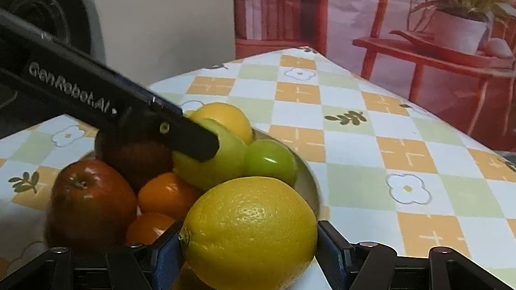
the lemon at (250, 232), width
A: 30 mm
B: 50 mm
B
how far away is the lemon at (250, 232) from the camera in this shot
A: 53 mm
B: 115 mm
B
